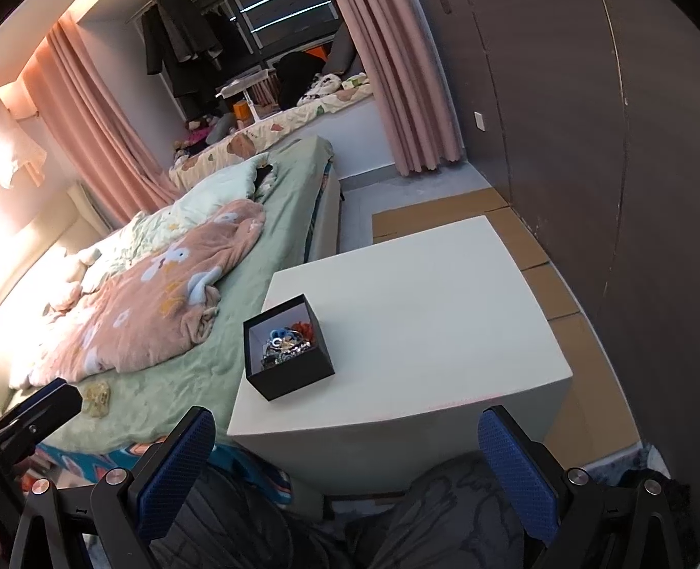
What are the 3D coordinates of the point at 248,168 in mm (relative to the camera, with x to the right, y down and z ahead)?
(-390, -459, 1125)

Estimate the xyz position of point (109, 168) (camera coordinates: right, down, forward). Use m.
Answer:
(-1.742, -0.915, 1.711)

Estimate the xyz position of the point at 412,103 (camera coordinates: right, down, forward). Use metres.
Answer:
(0.340, -1.001, 1.502)

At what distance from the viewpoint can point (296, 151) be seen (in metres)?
1.530

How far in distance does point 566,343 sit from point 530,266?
1.148 feet

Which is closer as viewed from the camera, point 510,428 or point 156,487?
point 156,487

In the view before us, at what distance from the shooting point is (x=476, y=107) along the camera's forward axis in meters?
1.257

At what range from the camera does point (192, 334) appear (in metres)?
0.551

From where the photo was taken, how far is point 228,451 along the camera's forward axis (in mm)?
380

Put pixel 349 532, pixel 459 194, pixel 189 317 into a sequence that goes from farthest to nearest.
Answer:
pixel 459 194 > pixel 189 317 > pixel 349 532

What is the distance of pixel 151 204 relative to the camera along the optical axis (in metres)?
1.928

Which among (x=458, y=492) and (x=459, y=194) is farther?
(x=459, y=194)

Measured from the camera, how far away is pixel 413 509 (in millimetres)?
297

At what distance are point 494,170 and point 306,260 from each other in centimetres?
105.3

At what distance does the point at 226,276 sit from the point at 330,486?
0.532 meters

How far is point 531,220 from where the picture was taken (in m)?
1.086

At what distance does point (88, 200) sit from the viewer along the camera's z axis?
6.035ft

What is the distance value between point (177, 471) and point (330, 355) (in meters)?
0.358

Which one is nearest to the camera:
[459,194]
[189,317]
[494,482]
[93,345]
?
[494,482]

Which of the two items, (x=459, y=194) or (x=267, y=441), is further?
(x=459, y=194)

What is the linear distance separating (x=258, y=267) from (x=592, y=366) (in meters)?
0.903

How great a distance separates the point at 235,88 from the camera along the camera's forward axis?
64.70 inches

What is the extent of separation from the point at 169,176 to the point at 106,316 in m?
1.591
